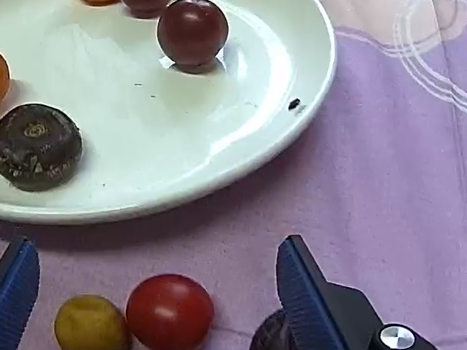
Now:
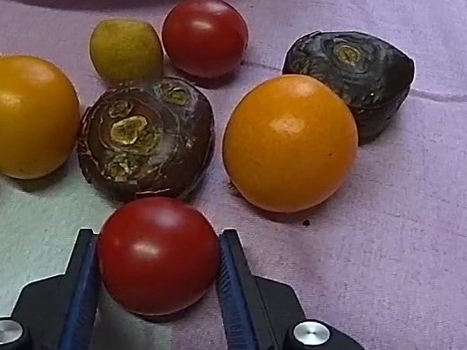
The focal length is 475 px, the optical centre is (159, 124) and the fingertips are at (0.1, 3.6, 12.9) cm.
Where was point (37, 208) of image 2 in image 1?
out of view
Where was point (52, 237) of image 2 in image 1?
out of view
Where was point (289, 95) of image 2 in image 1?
out of view
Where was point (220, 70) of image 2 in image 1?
out of view
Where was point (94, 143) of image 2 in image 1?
out of view
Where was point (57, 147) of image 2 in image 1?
out of view
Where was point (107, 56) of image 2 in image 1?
[72, 347]
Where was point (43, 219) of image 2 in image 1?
out of view
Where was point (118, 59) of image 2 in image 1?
out of view
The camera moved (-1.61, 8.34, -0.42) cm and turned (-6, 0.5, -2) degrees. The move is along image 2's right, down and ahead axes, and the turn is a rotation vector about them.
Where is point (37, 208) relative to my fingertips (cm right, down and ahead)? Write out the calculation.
Match in image 1: out of view, so can't triangulate
Depth ≈ 14.3 cm
Right of the camera = (x − centre x) × depth ÷ focal length = (37 − 159) × 14.3 ÷ 475 = -3.7 cm
Down from the camera = (y − centre y) × depth ÷ focal length = (208 − 124) × 14.3 ÷ 475 = 2.5 cm
From the fingertips = (right, down, depth) − fingertips = (-3.7, 2.5, 14.3) − (0.1, 3.6, 12.9) = (-3.8, -1.1, 1.4) cm
Is that point where the fingertips would close? no
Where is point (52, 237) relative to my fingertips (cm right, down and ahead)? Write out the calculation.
Match in image 1: out of view, so can't triangulate
Depth ≈ 13.7 cm
Right of the camera ≈ -3.2 cm
Down from the camera ≈ 3.4 cm
From the fingertips = (right, down, depth) − fingertips = (-3.2, 3.4, 13.7) − (0.1, 3.6, 12.9) = (-3.3, -0.2, 0.8) cm
Is that point where the fingertips would close? maybe
